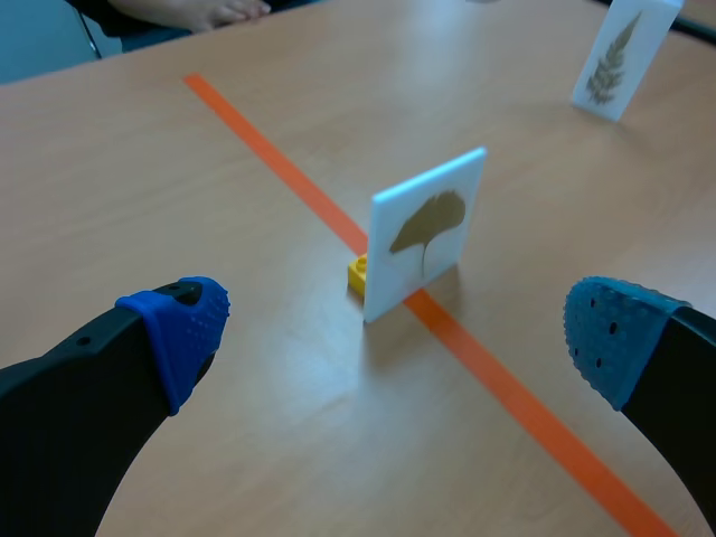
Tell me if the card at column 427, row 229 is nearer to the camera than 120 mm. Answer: No.
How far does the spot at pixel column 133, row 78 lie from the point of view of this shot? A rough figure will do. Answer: Roughly 19 in.
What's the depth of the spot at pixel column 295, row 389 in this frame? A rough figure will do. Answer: Roughly 10 in.
